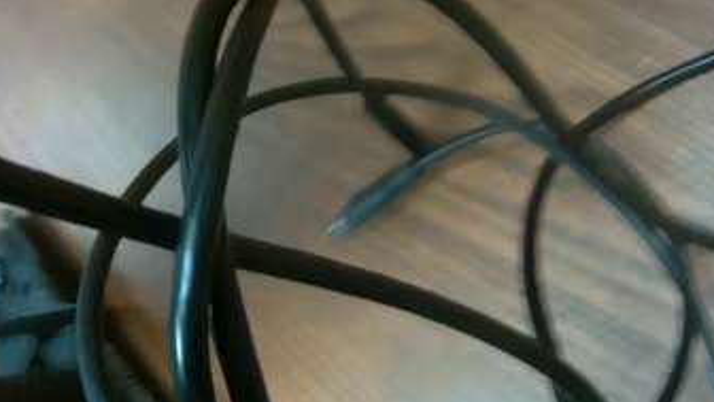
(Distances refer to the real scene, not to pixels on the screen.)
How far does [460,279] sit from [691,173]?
0.09m

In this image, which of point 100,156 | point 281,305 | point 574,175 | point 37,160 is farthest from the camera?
point 37,160

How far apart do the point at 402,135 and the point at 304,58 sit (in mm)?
64

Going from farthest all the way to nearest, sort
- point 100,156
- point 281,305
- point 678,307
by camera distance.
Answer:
point 100,156, point 281,305, point 678,307

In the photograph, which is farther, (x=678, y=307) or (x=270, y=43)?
(x=270, y=43)

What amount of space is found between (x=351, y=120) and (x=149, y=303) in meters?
0.15

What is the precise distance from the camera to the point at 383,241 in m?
0.27

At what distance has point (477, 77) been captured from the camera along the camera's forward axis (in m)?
0.26

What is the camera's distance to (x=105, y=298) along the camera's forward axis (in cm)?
37.1

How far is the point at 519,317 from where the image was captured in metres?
0.24

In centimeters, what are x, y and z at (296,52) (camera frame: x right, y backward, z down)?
(-2.6, -30.7, -6.5)

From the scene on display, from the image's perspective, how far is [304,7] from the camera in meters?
0.31

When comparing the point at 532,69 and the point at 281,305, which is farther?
the point at 281,305

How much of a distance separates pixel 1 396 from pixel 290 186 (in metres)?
0.15

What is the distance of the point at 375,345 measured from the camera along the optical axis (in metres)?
0.27

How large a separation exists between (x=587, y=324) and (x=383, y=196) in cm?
9.2

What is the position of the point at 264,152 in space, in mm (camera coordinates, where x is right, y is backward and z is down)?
(-41, -313, -22)

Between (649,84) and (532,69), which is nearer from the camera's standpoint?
(649,84)

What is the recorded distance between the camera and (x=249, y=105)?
1.048 ft

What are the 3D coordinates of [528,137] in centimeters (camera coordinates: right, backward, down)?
(6.0, -24.1, -2.2)

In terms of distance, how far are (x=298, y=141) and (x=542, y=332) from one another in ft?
0.44

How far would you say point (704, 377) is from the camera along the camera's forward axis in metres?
0.20

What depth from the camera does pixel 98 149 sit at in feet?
1.26
